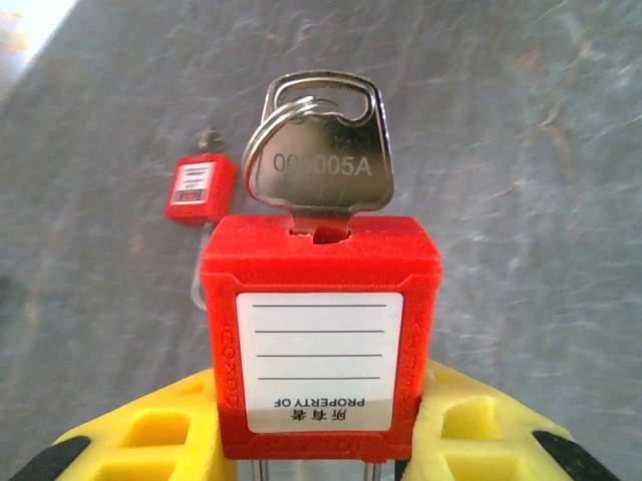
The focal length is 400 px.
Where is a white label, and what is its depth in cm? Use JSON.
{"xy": [319, 351], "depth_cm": 6.5}
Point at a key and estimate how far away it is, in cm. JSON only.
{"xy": [317, 164], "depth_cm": 6.2}
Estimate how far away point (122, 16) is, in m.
0.425
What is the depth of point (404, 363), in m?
0.065
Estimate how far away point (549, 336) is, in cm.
17.2
